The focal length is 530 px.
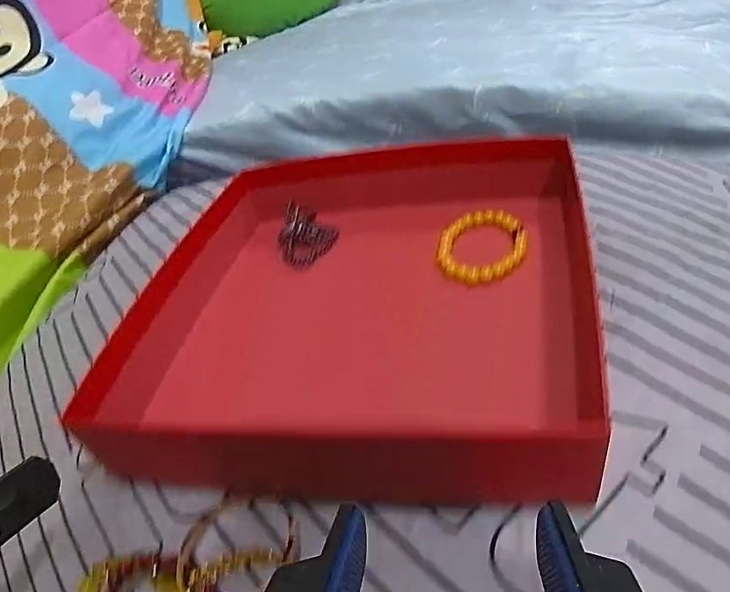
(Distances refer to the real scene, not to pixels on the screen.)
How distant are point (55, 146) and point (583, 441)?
2.001ft

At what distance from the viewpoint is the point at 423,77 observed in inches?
20.82

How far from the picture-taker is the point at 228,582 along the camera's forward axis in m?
0.19

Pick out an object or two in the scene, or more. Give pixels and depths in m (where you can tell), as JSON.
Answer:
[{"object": "red tray", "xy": [360, 456], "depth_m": 0.177}, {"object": "orange bead bracelet", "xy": [477, 279]}, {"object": "pale blue quilt", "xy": [576, 68], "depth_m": 0.491}, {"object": "dark bracelet", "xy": [304, 239]}]

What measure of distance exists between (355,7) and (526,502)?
110.9 cm

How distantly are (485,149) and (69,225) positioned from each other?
1.309ft

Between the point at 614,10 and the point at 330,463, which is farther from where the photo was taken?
the point at 614,10

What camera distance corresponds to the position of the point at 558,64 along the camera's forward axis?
0.50m

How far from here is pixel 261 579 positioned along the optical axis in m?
0.19

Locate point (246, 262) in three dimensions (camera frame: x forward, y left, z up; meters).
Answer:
(0.376, 0.085, 0.025)

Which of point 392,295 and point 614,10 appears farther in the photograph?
point 614,10

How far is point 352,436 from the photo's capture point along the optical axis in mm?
170

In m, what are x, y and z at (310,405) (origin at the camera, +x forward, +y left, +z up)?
(0.255, 0.027, -0.052)

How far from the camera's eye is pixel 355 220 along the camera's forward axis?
0.38 meters

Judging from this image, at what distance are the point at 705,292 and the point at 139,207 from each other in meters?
0.55

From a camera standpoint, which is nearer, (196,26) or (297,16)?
(196,26)

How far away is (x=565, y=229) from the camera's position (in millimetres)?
315

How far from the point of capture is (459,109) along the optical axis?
1.622ft
